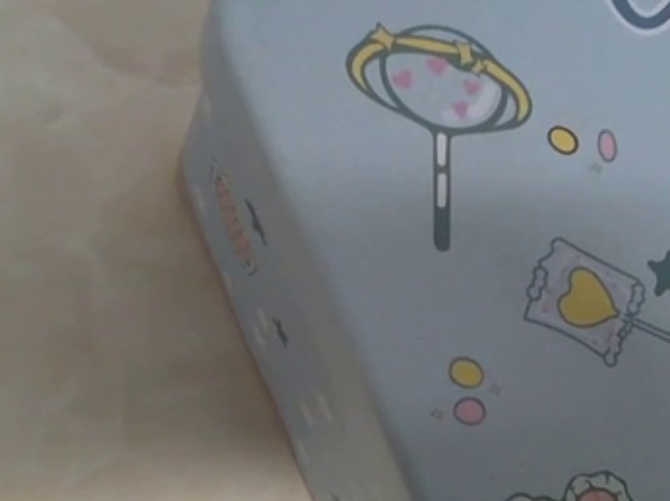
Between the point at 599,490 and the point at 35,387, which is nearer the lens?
point at 599,490

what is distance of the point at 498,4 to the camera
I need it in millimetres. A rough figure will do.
92

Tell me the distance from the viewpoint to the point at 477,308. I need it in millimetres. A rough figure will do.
86

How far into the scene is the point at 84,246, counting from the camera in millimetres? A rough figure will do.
146

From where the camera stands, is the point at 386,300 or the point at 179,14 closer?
point at 386,300

